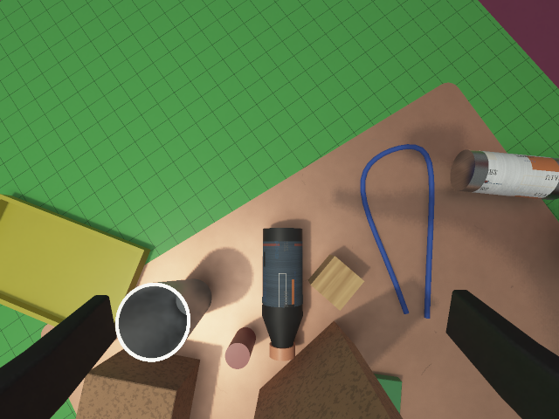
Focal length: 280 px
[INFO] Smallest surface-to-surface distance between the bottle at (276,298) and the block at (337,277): 0.8cm
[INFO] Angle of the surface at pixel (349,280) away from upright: 90°
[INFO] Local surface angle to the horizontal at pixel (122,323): 82°
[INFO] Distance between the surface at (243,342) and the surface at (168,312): 9.9cm
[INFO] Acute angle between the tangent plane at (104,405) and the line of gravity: 90°
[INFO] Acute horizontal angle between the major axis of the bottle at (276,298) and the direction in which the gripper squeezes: 89°
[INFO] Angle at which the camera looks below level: 83°
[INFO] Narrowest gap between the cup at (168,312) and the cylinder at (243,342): 4.0cm
